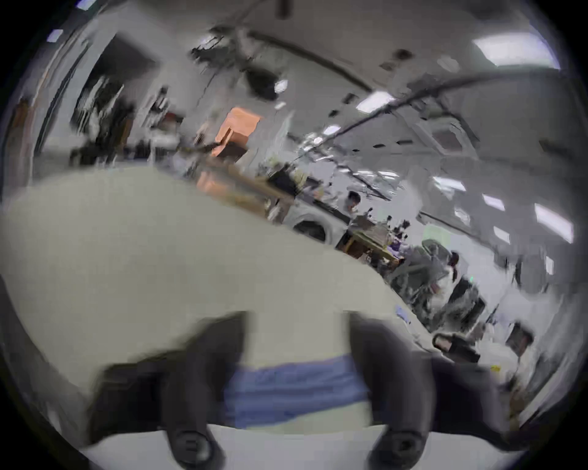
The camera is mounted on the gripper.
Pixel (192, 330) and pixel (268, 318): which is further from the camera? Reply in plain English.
Of pixel (192, 330) and pixel (268, 318), the more remote from the camera is pixel (268, 318).

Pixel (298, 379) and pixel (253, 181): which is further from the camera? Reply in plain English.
Of pixel (298, 379) and pixel (253, 181), the more remote from the camera is pixel (253, 181).

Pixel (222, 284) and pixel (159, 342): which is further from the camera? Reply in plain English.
Of pixel (222, 284) and pixel (159, 342), the more remote from the camera is pixel (222, 284).

